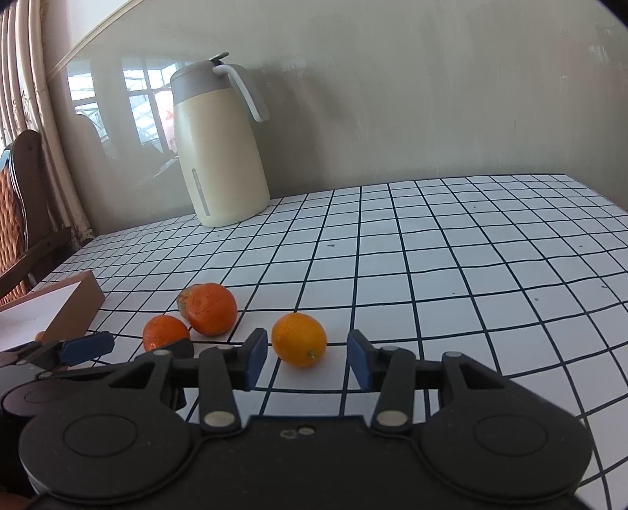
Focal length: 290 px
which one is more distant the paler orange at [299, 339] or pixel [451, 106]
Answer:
Pixel [451, 106], by depth.
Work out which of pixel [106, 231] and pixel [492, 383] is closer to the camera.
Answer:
Looks like pixel [492, 383].
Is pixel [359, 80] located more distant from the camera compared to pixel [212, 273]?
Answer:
Yes
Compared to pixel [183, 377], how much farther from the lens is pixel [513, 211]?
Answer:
That's about 0.22 metres.
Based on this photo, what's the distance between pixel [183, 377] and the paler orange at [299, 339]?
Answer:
It's about 0.09 metres.
